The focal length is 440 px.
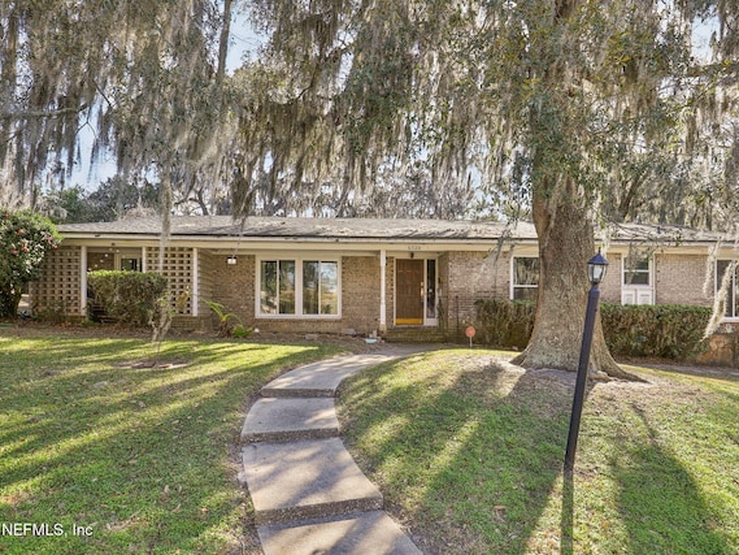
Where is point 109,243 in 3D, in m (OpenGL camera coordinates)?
(-6.85, 0.89, -11.60)

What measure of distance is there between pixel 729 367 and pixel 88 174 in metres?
14.1

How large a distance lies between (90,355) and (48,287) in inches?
238

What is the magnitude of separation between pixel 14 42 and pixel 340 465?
694 centimetres

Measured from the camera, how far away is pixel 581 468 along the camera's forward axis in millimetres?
3791

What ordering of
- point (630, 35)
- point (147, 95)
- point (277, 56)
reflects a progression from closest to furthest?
point (630, 35)
point (147, 95)
point (277, 56)

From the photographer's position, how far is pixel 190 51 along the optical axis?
19.4ft

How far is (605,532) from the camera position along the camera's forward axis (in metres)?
3.03

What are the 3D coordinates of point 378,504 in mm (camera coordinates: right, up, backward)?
(63, -1615, -3145)

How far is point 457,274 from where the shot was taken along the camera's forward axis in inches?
472

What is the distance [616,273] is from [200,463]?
39.7 ft

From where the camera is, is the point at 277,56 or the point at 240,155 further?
the point at 240,155

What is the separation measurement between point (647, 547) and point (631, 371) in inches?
166

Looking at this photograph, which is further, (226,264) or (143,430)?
(226,264)

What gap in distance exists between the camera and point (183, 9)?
5.73 meters

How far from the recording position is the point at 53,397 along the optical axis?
481cm

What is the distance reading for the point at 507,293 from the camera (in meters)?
12.2

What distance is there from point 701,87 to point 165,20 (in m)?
6.85

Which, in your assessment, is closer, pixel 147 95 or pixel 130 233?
pixel 147 95

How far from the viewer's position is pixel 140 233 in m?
11.1

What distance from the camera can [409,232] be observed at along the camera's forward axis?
41.0 ft

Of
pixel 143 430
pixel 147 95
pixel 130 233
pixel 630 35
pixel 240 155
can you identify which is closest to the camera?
pixel 143 430

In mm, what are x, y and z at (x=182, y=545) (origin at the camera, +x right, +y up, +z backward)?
(-1090, -1558, -2566)
